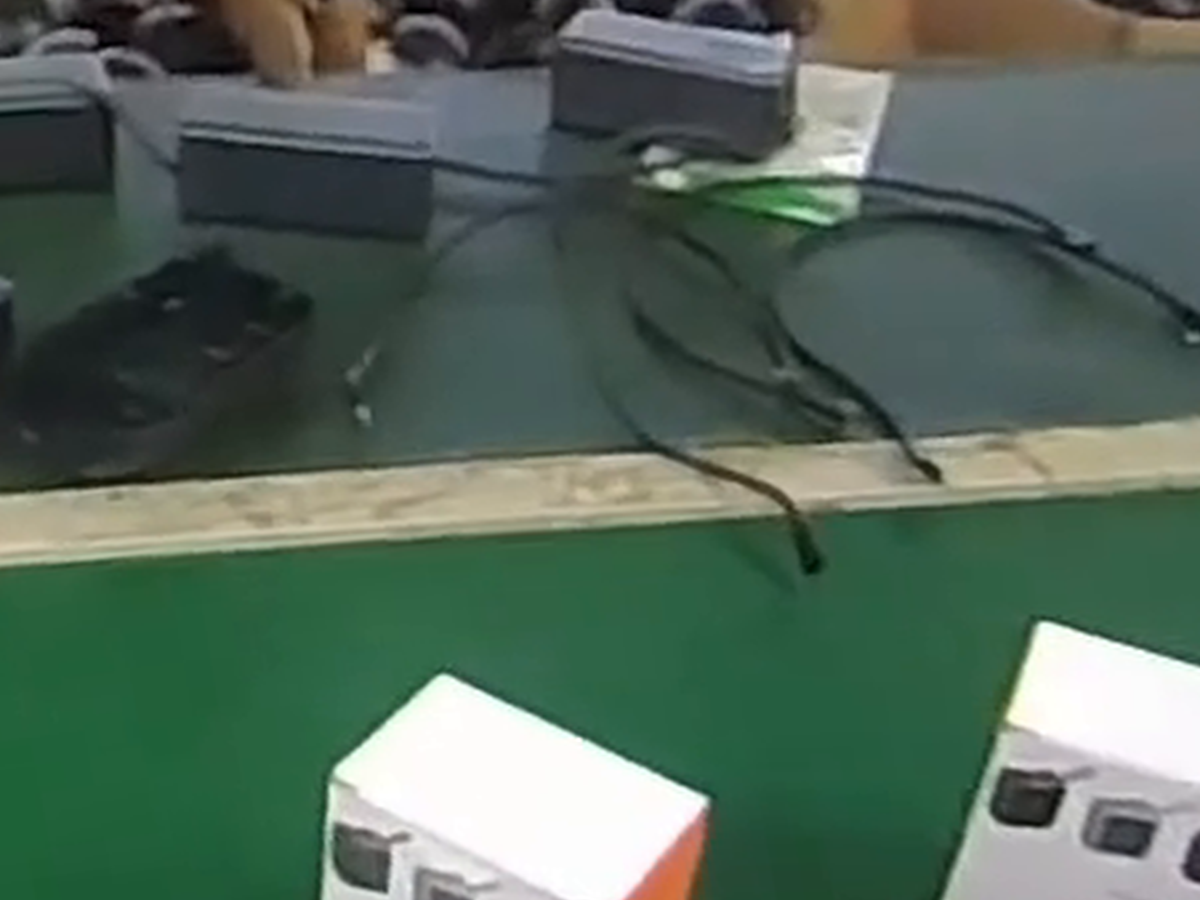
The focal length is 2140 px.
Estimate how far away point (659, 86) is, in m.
1.16
